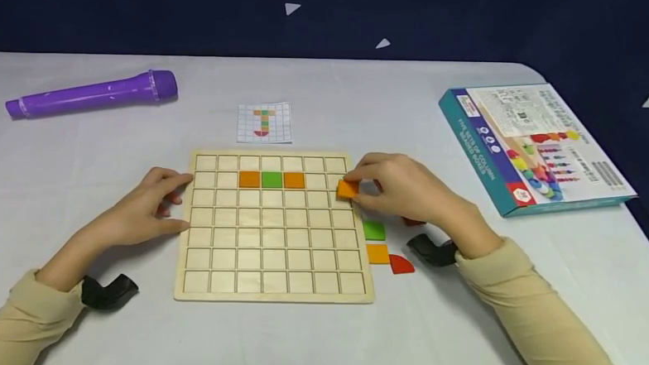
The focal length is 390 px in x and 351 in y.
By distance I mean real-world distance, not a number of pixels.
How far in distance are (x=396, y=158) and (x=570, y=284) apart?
271 mm

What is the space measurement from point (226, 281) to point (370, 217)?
0.200 m

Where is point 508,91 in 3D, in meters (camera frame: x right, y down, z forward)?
(0.272, -0.154, 0.651)

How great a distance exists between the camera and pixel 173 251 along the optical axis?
42.8 cm

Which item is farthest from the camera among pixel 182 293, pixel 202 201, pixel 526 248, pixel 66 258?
pixel 526 248

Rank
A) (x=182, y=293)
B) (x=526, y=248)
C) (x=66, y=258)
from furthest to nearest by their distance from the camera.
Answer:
(x=526, y=248), (x=182, y=293), (x=66, y=258)

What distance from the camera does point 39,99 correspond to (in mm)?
468

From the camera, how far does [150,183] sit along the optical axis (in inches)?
16.71

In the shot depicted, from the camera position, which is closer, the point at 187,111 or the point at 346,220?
the point at 346,220

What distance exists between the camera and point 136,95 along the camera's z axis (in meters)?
0.512

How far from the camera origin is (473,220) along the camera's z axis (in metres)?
0.420

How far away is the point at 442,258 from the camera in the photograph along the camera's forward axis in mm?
451

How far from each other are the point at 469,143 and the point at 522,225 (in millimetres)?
137

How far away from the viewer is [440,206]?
41.7 cm

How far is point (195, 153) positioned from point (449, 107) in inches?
15.10

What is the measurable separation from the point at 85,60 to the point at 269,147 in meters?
0.343

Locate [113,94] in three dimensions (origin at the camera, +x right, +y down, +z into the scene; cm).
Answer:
(-29.5, -13.7, 50.1)

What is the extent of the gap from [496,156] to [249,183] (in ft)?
1.098

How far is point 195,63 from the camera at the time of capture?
0.601 m

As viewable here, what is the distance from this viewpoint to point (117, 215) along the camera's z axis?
369mm

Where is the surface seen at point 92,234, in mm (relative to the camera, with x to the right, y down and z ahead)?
(-226, 57, 349)

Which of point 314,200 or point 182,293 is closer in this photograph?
point 182,293

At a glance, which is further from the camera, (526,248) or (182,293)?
(526,248)
